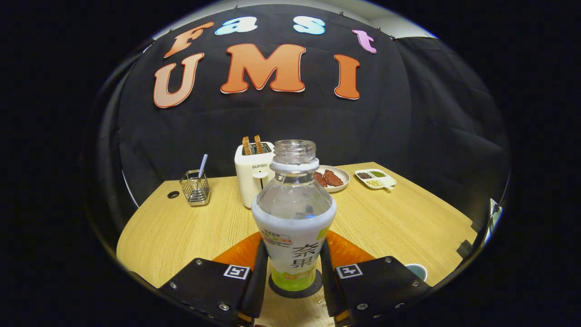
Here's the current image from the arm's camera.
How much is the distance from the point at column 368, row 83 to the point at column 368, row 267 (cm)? About 92.3 centimetres, straight-line.
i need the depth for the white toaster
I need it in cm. Maybe 36.4 centimetres.
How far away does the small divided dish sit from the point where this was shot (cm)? Somewhere near 53.4 centimetres.
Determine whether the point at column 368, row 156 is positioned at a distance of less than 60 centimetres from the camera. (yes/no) No.
